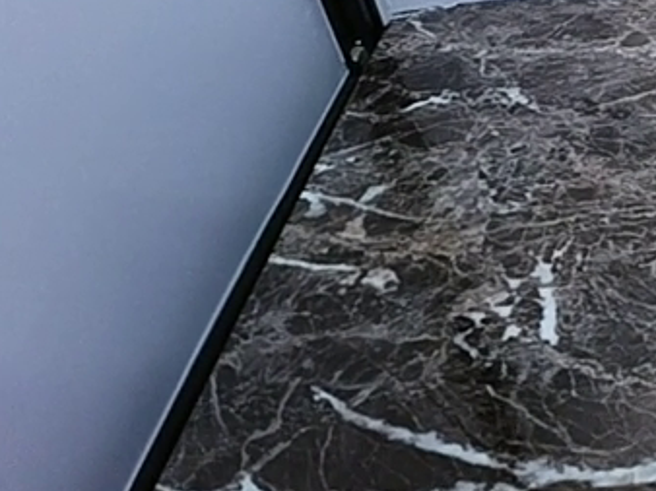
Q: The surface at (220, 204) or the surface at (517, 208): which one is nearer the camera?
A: the surface at (517, 208)
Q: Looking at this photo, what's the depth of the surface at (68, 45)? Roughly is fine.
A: 11 inches
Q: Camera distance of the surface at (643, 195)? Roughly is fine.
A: 10 inches
